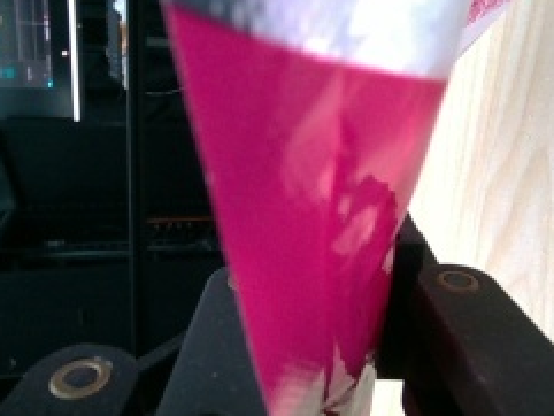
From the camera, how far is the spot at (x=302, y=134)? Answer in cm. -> It's about 4.3 cm away.
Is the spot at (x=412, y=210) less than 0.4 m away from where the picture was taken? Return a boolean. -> true
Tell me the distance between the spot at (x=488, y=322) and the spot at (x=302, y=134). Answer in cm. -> roughly 4.2 cm
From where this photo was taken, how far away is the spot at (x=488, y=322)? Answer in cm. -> Roughly 6.7 cm from the viewpoint.
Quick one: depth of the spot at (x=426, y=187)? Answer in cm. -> Close to 28.7 cm.
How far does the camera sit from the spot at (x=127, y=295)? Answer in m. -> It's roughly 1.516 m from the lens.
